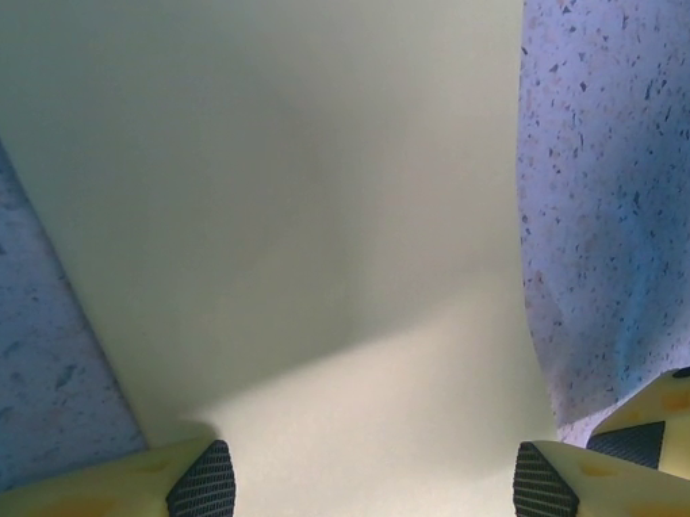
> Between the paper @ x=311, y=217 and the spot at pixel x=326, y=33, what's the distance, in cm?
Approx. 3.1cm
